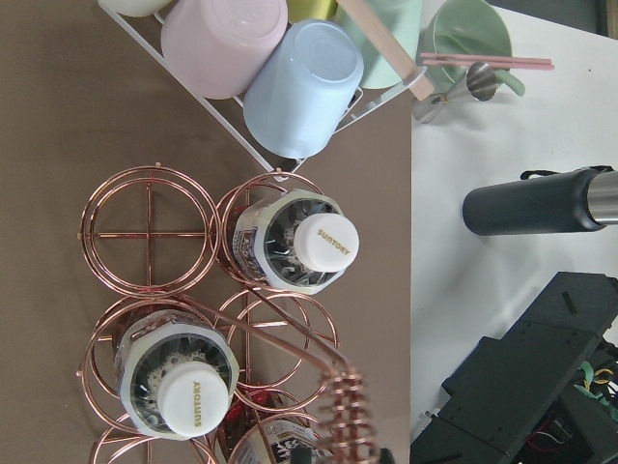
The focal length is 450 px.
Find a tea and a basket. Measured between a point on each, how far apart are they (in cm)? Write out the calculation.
Tea: at (326, 242), depth ≈ 23.3 cm
Basket: at (148, 232), depth ≈ 40.1 cm
Offset in the image plane ≈ 15.3 cm
Depth offset = 40.1 − 23.3 = 16.8 cm
Straight-line distance = √(offset in the image plane² + depth offset²) = √(15.3² + 16.8²) = 22.7 cm
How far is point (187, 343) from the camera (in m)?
0.239
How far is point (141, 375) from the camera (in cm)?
22.9
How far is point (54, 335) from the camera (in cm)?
37.2
